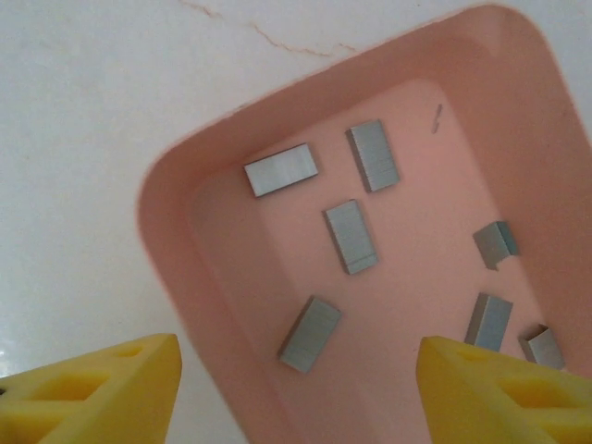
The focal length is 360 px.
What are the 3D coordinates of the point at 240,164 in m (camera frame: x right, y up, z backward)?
(-0.020, 0.021, -0.135)

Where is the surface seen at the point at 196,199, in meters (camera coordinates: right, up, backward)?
(-0.036, 0.008, -0.133)

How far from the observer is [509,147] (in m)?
0.134

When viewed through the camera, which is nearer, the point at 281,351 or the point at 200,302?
the point at 200,302

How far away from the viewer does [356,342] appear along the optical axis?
14.5 centimetres

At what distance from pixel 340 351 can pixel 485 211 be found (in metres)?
0.085

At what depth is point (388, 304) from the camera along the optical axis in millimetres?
147

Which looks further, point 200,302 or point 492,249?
point 492,249

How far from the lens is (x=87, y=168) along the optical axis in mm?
125

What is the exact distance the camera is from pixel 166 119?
0.130 m

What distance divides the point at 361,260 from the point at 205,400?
0.079 m

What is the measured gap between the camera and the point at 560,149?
0.118 meters

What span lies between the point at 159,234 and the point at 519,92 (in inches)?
4.84

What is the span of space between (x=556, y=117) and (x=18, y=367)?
196mm

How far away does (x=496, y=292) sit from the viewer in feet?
0.514

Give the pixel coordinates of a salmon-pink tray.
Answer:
[159,242]

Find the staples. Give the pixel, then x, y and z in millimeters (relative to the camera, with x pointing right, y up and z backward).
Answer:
(351,237), at (22, -6, -140)

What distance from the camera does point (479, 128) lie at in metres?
0.141
